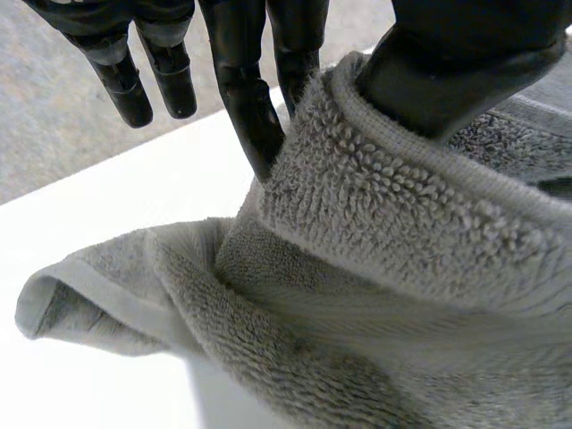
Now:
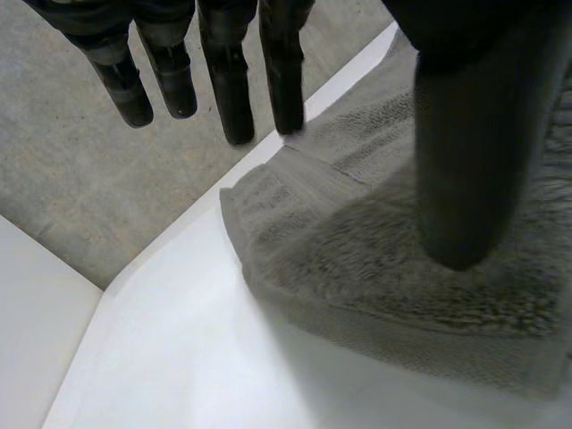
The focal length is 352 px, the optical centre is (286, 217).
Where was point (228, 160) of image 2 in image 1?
[106, 150]
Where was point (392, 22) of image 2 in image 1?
hidden
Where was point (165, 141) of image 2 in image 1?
[39, 112]
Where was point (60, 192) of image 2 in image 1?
out of view
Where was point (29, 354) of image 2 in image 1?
out of view
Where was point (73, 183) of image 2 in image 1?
out of view
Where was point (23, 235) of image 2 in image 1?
out of view
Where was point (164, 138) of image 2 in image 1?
[39, 108]
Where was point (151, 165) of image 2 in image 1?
[15, 131]
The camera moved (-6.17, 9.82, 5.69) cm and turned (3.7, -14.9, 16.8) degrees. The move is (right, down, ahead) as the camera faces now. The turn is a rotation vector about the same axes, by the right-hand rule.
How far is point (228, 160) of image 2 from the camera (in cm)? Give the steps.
In image 1: (106, 150)
Lens distortion: small
Without the rotation = (106, 150) rotated by (-3.7, 14.9, -16.8) degrees = (203, 215)
Disparity in y = 215 − 160 = 55 px
Pixels from centre = 215 − 217 = -2 px
Depth = (focal length × move down − pixels from centre × move ahead) ÷ disparity = (352 × 9.82 − (-2) × 5.69) ÷ 55 = (3456.64 − (-11.38)) ÷ 55 = 3468.02 ÷ 55 = 63.1 cm
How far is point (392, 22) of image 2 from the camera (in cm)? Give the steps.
In image 1: hidden, so can't triangulate
Estimated depth ≈ 64.0 cm
